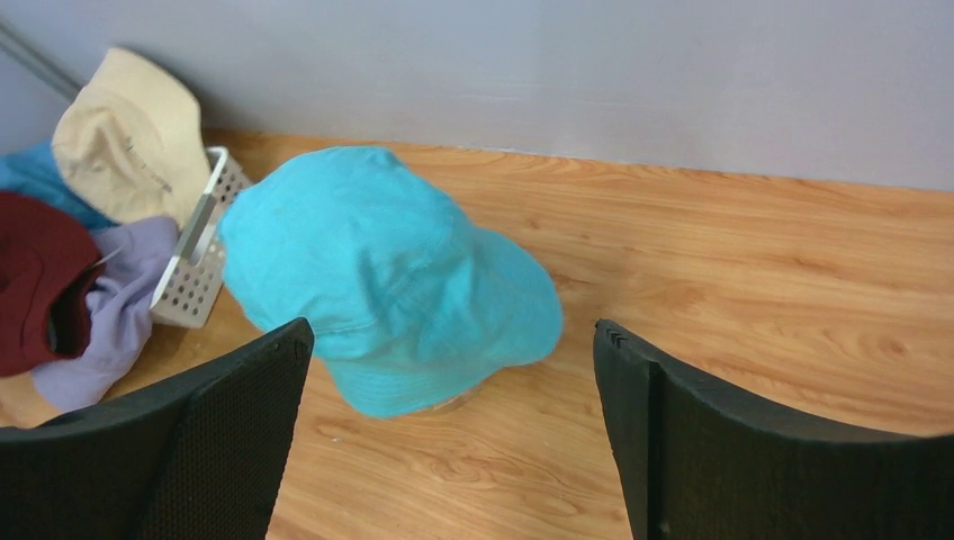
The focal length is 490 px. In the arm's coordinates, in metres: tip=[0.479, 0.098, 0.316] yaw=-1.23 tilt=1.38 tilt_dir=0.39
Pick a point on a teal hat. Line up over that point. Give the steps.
Teal hat: at (453, 324)
Spot straight below the gripper: (554, 461)
Offset right in the picture ≈ -0.040 m
Offset up in the picture ≈ 0.060 m
Picture right, in the arm's axes = (cos(yaw), sin(yaw)) = (cos(-1.23), sin(-1.23)) = (0.334, -0.942)
Picture up, in the arm's axes = (-sin(yaw), cos(yaw)) = (0.942, 0.334)
Move = offset right * picture right + offset up * picture up = -0.040 * (0.334, -0.942) + 0.060 * (0.942, 0.334) = (0.043, 0.058) m
Goal = tip + move = (0.479, 0.098) + (0.043, 0.058) = (0.522, 0.156) m
Distance to move = sqrt(0.043^2 + 0.058^2) = 0.072 m
Lined up before the move (within 0.02 m)? 0.072 >= 0.02, so no
